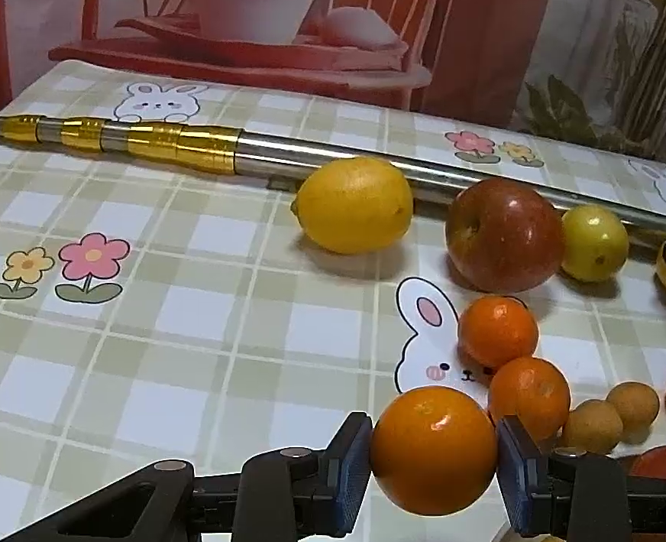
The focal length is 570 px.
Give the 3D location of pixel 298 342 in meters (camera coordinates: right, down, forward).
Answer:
(-0.017, 0.034, 0.272)

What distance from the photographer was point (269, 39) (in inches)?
24.27

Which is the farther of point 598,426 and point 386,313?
point 386,313

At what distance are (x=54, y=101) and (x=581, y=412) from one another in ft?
1.50

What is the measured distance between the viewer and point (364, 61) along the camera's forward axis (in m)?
0.64

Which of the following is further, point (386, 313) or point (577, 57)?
point (577, 57)

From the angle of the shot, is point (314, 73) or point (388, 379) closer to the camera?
point (388, 379)

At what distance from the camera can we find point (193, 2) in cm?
58.5

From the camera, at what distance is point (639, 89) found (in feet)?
2.06

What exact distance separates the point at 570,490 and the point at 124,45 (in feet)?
2.22

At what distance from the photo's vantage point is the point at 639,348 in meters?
0.29

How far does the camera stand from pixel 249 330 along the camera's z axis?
0.27m

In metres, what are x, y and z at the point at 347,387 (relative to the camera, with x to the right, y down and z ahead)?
(0.006, 0.052, 0.255)

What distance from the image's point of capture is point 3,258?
0.951 feet

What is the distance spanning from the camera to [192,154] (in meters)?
0.36

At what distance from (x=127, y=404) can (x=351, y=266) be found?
0.470 ft

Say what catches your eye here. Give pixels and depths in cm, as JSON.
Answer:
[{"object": "checked tabletop", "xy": [152, 326], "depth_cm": 26.9}, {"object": "apple", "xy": [503, 235], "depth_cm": 28.0}]

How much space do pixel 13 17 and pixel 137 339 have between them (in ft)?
1.82
